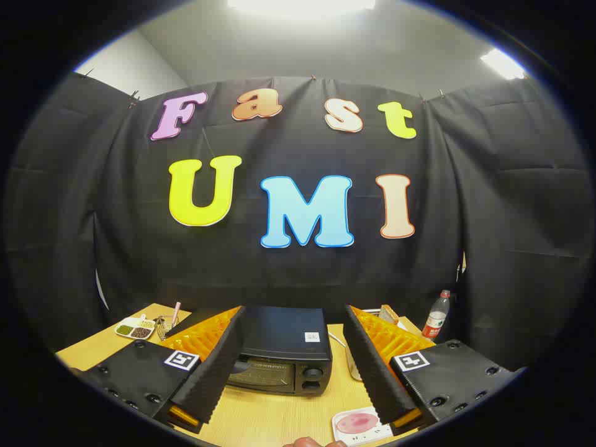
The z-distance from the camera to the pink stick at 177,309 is 0.488 meters.
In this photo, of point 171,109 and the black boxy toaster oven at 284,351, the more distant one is point 171,109.
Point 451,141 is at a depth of 0.686 meters.
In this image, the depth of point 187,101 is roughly 0.717 meters.
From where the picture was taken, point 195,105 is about 0.725 meters away.
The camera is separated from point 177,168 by 0.698 meters.
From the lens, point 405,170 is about 0.752 meters away.
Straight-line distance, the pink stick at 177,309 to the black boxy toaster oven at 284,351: 0.415 meters.
